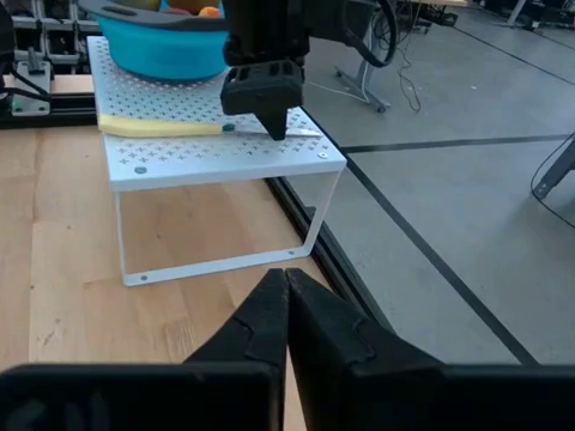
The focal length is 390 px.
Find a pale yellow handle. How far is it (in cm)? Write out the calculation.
Location: (161, 123)
Opposite edges: (99, 124), (221, 134)
Apparent size = sqrt((221 - 99)**2 + (134 - 124)**2) = 122 px
Physical size ~ 11.0 cm
Depth = focal length * physical size / apparent size = 390 * 11.0 / 122 = 35.2 cm
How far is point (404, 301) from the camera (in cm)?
156.8
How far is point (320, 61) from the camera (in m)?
3.542
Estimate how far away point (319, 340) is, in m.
0.070
